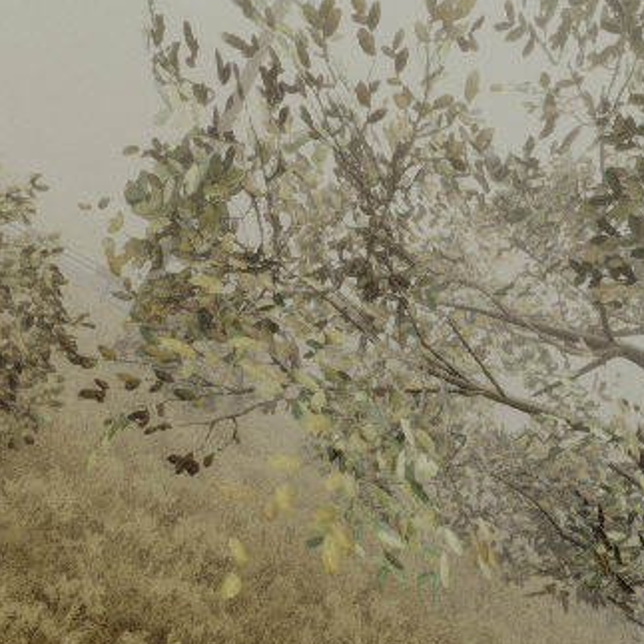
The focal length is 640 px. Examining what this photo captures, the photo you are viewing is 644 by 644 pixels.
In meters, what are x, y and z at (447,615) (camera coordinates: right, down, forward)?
(1.76, 4.09, 8.29)

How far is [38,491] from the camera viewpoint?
564cm

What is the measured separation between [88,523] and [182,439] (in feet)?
12.3

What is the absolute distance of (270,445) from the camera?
1309cm

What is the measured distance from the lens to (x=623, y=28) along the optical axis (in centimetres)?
492

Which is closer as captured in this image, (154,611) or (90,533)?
(154,611)

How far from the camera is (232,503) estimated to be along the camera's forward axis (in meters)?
8.54

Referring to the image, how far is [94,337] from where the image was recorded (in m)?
14.2

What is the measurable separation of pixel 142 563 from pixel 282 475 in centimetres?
508

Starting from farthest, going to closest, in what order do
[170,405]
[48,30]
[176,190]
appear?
[48,30] > [170,405] > [176,190]

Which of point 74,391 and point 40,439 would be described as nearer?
point 40,439

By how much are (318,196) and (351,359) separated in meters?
1.69

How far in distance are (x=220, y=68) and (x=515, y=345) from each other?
6.66 meters

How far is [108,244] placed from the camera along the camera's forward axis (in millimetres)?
4955

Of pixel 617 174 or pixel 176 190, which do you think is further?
pixel 617 174

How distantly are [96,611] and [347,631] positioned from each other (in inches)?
122

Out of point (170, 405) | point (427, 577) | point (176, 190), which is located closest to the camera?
point (427, 577)

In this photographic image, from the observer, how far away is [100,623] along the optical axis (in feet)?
16.6

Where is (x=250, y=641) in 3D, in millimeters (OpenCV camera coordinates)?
(-685, 3036, 5600)

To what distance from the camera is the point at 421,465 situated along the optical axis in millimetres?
3699

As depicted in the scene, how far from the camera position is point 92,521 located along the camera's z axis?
6.23m
